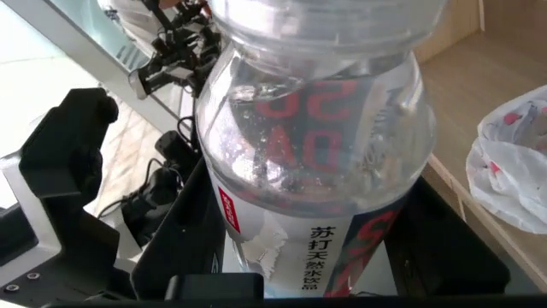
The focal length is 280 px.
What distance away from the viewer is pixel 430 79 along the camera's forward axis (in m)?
0.777

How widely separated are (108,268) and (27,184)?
0.406 ft

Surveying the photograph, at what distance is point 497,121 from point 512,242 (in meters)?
0.226

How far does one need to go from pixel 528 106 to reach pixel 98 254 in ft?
2.326

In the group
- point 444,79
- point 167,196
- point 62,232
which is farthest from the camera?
point 444,79

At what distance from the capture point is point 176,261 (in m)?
0.070

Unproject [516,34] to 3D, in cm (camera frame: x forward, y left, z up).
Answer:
(70.3, -62.0, 30.1)

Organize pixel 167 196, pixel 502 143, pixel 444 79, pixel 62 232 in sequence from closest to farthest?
pixel 62 232 < pixel 502 143 < pixel 167 196 < pixel 444 79

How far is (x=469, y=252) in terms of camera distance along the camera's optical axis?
70 mm

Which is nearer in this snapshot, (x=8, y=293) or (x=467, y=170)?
(x=8, y=293)

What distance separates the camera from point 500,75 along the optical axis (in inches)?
26.16

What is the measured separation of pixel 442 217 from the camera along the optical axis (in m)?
0.080

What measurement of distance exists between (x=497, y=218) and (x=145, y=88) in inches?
57.07

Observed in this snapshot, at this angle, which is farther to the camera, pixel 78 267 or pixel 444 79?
pixel 444 79

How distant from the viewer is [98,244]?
9.09 inches

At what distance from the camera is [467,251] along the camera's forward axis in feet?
0.231

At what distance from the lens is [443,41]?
79.6 cm

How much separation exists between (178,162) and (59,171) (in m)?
0.459

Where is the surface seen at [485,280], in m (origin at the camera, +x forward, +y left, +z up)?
(0.064, -0.050, -0.030)

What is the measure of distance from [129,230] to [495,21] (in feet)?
3.526

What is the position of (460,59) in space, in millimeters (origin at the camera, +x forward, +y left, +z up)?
(756, -512, 256)

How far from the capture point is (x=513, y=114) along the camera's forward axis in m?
0.528

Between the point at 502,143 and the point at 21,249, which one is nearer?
the point at 21,249
